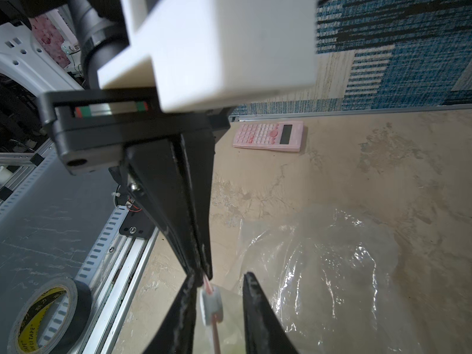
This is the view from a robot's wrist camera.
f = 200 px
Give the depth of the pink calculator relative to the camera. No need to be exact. 18 inches
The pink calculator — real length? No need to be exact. 6 inches
